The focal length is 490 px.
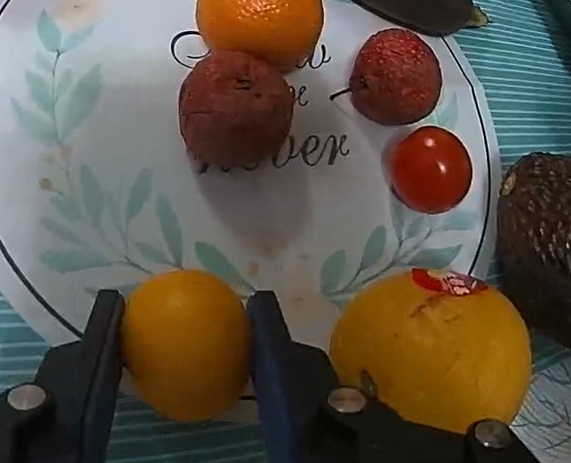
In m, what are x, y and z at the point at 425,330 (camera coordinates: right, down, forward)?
(0.032, 0.023, 0.108)

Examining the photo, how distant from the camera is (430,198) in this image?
153 millimetres

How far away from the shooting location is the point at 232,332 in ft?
0.355

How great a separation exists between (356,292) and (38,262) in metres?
0.094

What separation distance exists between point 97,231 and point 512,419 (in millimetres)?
123

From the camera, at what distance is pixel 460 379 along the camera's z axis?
10.3cm

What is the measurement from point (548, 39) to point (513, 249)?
0.519 feet

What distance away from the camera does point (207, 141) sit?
5.12 inches

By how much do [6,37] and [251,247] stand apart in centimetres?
10.7

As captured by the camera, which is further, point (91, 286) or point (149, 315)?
point (91, 286)

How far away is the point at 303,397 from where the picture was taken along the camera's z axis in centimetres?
8.6

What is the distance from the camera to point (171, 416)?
0.363 ft

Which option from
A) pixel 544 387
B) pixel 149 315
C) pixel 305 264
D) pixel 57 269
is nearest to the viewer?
pixel 149 315

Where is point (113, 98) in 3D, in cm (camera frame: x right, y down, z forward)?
(-5.3, -4.1, 14.2)

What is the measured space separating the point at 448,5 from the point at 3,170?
0.175 meters

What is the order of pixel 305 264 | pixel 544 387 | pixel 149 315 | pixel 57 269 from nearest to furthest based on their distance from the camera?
pixel 149 315, pixel 57 269, pixel 305 264, pixel 544 387

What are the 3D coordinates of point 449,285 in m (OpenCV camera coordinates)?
(0.040, 0.014, 0.115)

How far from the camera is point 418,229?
0.166m

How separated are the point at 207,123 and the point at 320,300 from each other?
2.43 inches

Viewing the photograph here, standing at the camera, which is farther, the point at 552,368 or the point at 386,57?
the point at 552,368

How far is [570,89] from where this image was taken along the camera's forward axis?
0.753 ft

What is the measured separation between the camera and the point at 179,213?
5.50 inches

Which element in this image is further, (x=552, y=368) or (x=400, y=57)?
(x=552, y=368)
